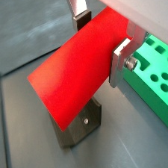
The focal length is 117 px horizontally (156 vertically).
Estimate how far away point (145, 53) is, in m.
0.36
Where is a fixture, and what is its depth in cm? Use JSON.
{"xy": [78, 124], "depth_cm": 30.4}
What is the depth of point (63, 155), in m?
0.28
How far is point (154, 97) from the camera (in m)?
0.30
